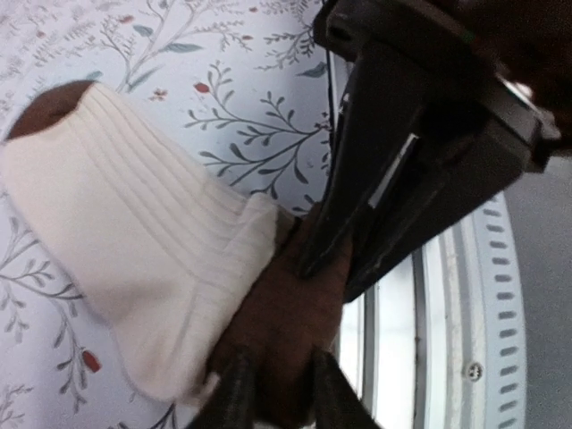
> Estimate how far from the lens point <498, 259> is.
Roughly 15.3 cm.
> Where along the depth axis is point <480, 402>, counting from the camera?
Roughly 11.6 cm.
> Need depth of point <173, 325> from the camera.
Roughly 10.5 cm.
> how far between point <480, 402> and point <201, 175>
Roughly 18.6 cm.
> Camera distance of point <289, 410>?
Roughly 8.1 cm.
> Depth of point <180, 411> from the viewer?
Roughly 9.8 cm.
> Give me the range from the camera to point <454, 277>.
Roughly 14.3 cm.
